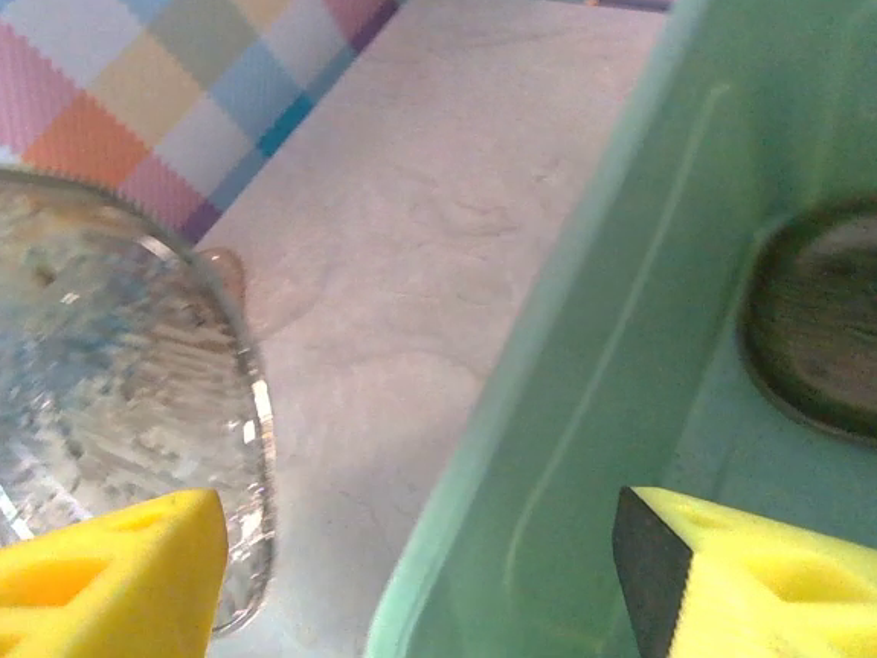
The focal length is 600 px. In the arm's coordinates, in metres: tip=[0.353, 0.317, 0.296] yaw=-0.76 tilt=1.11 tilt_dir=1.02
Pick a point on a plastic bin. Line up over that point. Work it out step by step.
Plastic bin: pixel (764, 115)
Spot straight below the gripper: (635, 646)
Offset right in the picture: about 0.124 m
Offset up in the picture: about 0.222 m
Picture right, in the arm's axes = (cos(yaw), sin(yaw)) = (cos(-0.76), sin(-0.76)) = (0.725, -0.689)
Picture up, in the arm's axes = (-sin(yaw), cos(yaw)) = (0.689, 0.725)
Move = offset right * picture right + offset up * picture up = 0.124 * (0.725, -0.689) + 0.222 * (0.689, 0.725) = (0.243, 0.076) m
Target = tip + move = (0.353, 0.317) + (0.243, 0.076) = (0.596, 0.393) m
Distance to move = sqrt(0.243^2 + 0.076^2) = 0.255 m
Lined up to begin with (within 0.02 m)? 0.255 >= 0.02, so no
